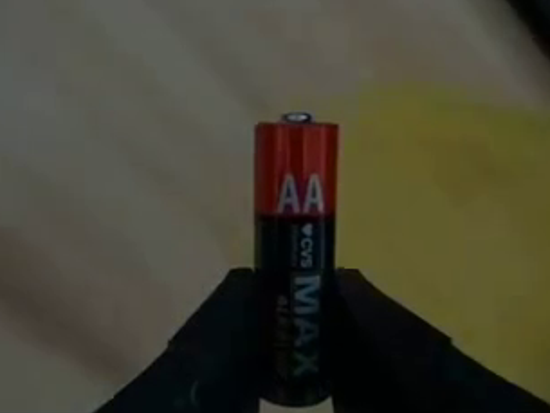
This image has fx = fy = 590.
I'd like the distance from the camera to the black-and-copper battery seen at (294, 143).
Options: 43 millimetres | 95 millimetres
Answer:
95 millimetres
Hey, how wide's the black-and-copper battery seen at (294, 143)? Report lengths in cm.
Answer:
1.3 centimetres.
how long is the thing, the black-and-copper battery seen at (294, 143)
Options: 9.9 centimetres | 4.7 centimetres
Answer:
4.7 centimetres
